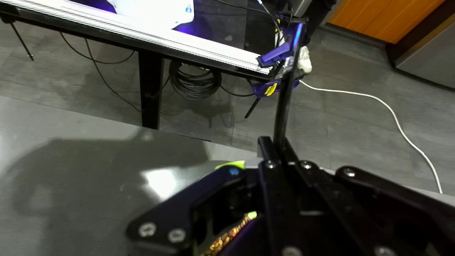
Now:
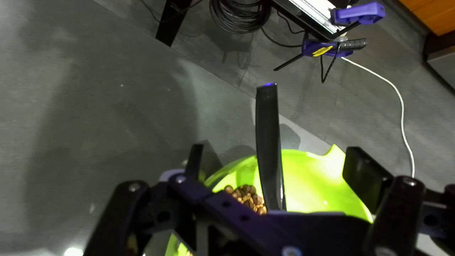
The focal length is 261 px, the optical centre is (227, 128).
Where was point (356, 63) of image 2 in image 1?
[331, 89]
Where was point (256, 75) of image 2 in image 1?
[244, 128]
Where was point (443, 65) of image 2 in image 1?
[411, 65]
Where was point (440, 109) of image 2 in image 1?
[431, 104]
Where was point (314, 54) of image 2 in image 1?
[267, 94]
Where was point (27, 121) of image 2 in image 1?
[23, 208]
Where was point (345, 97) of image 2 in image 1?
[334, 122]
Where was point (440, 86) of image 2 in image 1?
[420, 83]
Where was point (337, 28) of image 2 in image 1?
[268, 69]
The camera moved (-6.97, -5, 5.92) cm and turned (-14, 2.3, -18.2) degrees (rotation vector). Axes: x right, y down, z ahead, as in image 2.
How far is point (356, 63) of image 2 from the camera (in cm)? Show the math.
Same point in image 1: (331, 89)
Lens distortion: small
With the camera's turn undone = (331, 89) rotated by (14, -2.3, 18.2) degrees = (342, 58)
Shift in x = 342 − 356 = -14 px
Pixels from centre = 342 − 227 = 115 px
Depth = (focal length × move right − pixels from centre × move ahead) ÷ shift = (261 × (-6.97) − 115 × 5.92) ÷ (-14) = (-1819.17 − 680.8) ÷ (-14) = -2499.97 ÷ (-14) = 178.6 cm
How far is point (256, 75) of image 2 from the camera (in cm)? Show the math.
Same point in image 1: (244, 128)
Lens distortion: small
With the camera's turn undone = (244, 128) rotated by (14, -2.3, 18.2) degrees = (243, 68)
Shift in x = 243 − 256 = -13 px
Pixels from centre = 243 − 227 = 16 px
Depth = (focal length × move right − pixels from centre × move ahead) ÷ shift = (261 × (-6.97) − 16 × 5.92) ÷ (-13) = (-1819.17 − 94.72) ÷ (-13) = -1913.89 ÷ (-13) = 147.2 cm
